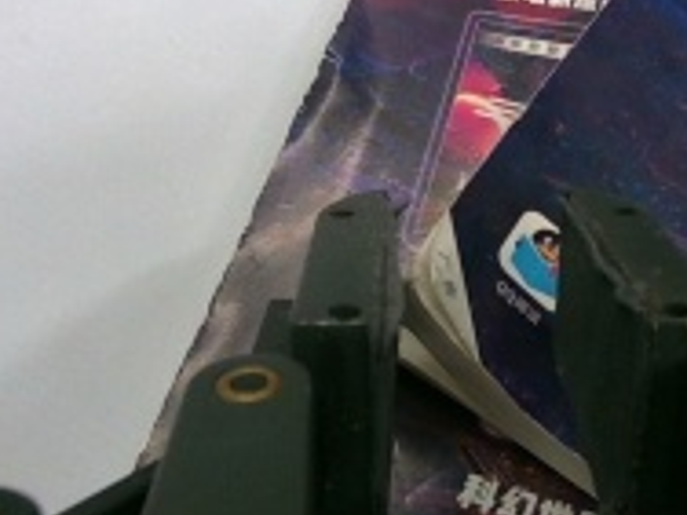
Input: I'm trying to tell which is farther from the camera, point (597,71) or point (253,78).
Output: point (253,78)
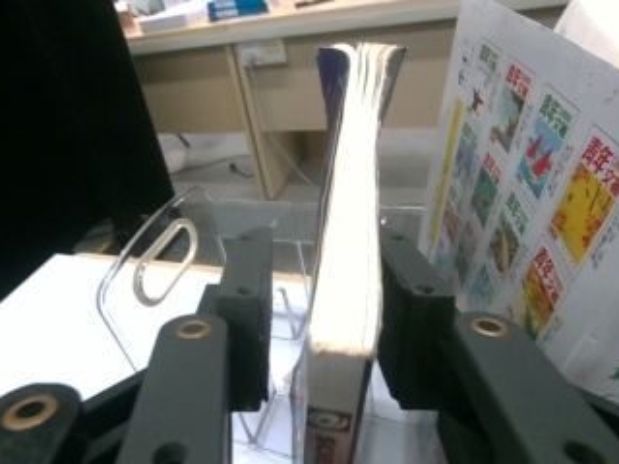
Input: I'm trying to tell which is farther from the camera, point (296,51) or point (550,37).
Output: point (296,51)
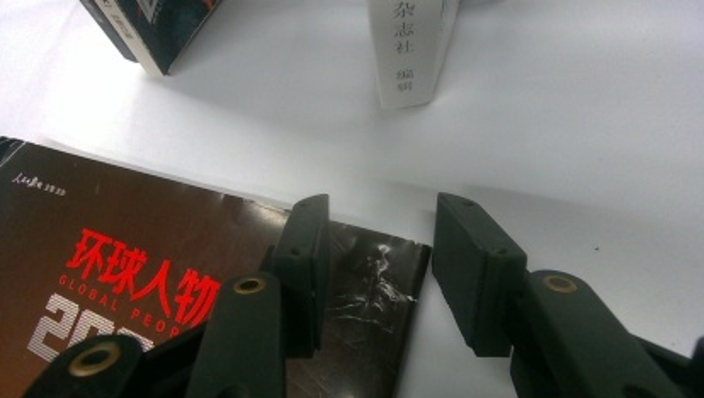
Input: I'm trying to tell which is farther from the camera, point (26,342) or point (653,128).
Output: point (26,342)
